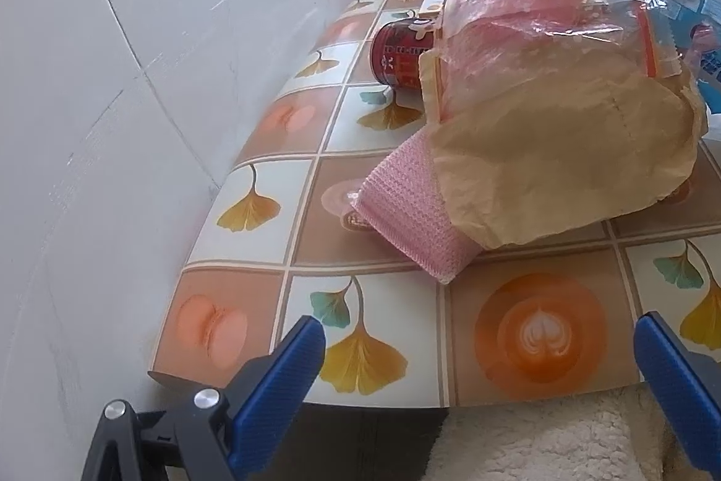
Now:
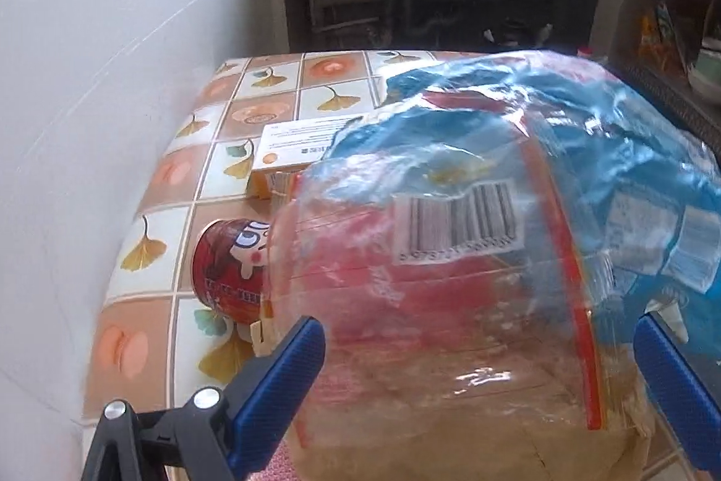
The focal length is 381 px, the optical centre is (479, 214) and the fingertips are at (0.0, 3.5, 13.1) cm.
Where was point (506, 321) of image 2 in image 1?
[593, 11]
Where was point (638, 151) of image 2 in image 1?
out of view
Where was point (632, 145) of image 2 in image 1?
out of view
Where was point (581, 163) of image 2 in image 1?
out of view
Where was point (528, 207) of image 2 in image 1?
out of view
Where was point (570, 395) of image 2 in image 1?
[634, 58]
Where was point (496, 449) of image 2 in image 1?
[583, 93]
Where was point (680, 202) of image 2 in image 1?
out of view
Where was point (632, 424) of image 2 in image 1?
[688, 105]
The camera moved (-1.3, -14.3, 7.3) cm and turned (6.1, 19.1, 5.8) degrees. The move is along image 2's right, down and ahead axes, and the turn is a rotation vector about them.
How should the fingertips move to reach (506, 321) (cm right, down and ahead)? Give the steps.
Same point in image 1: (593, 11)
Lens distortion: too large to triangulate
Depth ~ 12.9 cm
Right of the camera = (x - centre x) * depth / focal length = (506 - 479) * 12.9 / 381 = 0.9 cm
Down from the camera = (y - centre y) * depth / focal length = (321 - 214) * 12.9 / 381 = 3.6 cm
Offset = (right, down, depth) - fingertips = (0.9, 3.6, 12.9) - (0.0, 3.5, 13.1) = (0.9, 0.1, -0.2) cm
Between the fingers? yes
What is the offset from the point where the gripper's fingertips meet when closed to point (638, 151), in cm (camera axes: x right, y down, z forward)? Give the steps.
Same point in image 1: out of view, so can't triangulate
Depth ~ 14.5 cm
Right of the camera ~ 6.5 cm
Down from the camera ~ -2.6 cm
Offset = (right, down, depth) - fingertips = (6.5, -2.6, 14.5) - (0.0, 3.5, 13.1) = (6.5, -6.1, 1.4) cm
Between the fingers? no
